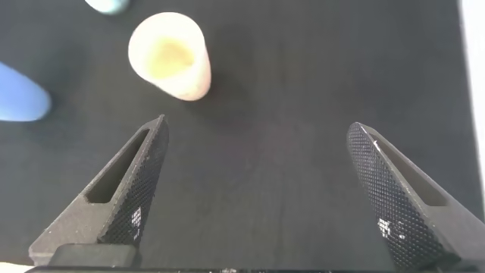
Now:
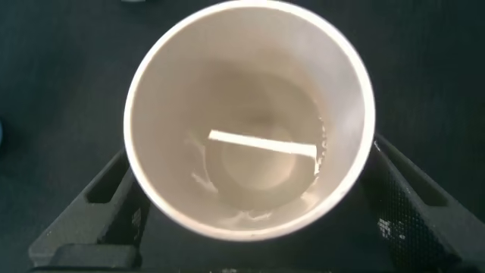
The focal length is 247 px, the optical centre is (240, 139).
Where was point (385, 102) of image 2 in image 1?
[249, 46]
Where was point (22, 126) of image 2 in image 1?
[62, 92]
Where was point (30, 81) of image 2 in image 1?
[60, 68]
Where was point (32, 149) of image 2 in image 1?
[71, 103]
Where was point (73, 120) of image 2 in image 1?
[92, 84]
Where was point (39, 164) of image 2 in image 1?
[78, 110]
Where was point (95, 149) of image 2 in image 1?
[107, 96]
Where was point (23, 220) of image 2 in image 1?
[77, 138]
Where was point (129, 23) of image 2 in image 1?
[111, 25]
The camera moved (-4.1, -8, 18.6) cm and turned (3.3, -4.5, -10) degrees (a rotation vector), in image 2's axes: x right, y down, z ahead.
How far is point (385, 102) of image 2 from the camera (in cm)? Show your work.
Same point in image 1: (249, 46)
Lens distortion: small
Without the rotation = (249, 46) rotated by (-3.3, 4.5, 10) degrees = (283, 66)
Shift in x = 283 − 385 = -102 px
Pixels from centre = 283 − 240 = 43 px
Depth = (focal length × move right − pixels from centre × move ahead) / shift = (247 × (-4.1) − 43 × 18.6) / (-102) = (-1012.7 − 799.8) / (-102) = -1812.5 / (-102) = 17.8 cm
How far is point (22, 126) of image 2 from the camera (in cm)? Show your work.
Same point in image 1: (62, 92)
Lens distortion: small
Without the rotation = (62, 92) rotated by (-3.3, 4.5, 10) degrees = (101, 82)
Shift in x = 101 − 22 = 79 px
Pixels from centre = 101 − 240 = -139 px
Depth = (focal length × move right − pixels from centre × move ahead) / shift = (247 × (-4.1) − (-139) × 18.6) / 79 = (-1012.7 − (-2585.4)) / 79 = 1572.7 / 79 = 19.9 cm
